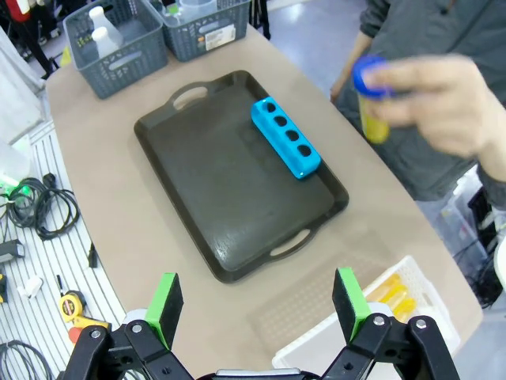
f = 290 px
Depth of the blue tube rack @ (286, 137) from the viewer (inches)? Depth: 21.2 in.
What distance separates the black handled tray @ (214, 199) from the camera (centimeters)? That's 53.6 cm.
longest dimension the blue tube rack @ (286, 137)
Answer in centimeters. close to 17.7 cm
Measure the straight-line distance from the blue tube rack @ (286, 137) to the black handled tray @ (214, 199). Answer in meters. Looks like 0.180 m.
